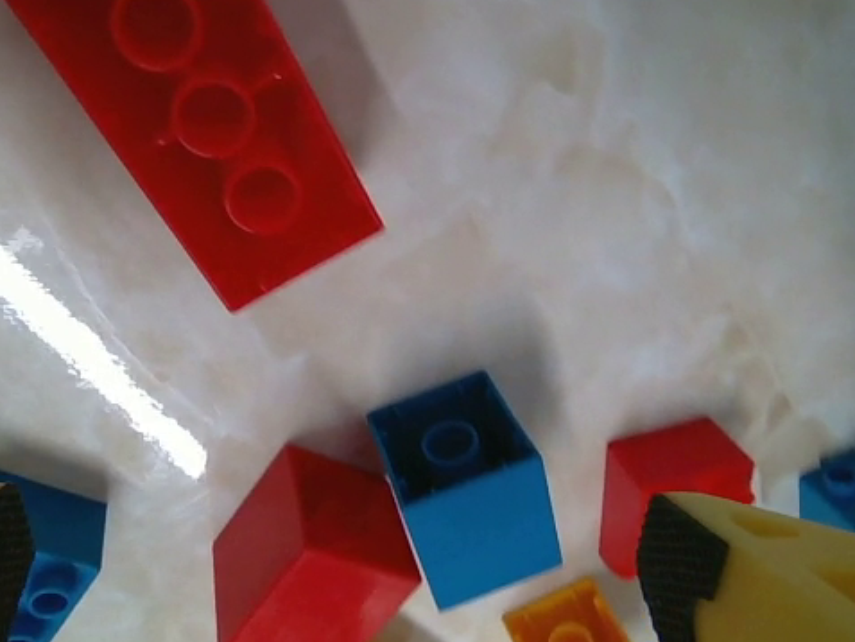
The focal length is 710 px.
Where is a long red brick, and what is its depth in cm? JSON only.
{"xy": [192, 117], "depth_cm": 11.2}
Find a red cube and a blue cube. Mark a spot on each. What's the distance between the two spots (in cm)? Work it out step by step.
Red cube: at (314, 555), depth ≈ 14.6 cm
Blue cube: at (466, 486), depth ≈ 14.6 cm
Gap in the image plane ≈ 3.5 cm
Depth gap = 14.6 - 14.6 = 0.0 cm
Distance = √(gap in the image plane² + depth gap²) = √(3.5² + 0.0²) = 3.5 cm
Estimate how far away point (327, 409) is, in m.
0.17
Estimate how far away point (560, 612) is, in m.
0.22
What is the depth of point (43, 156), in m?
0.13
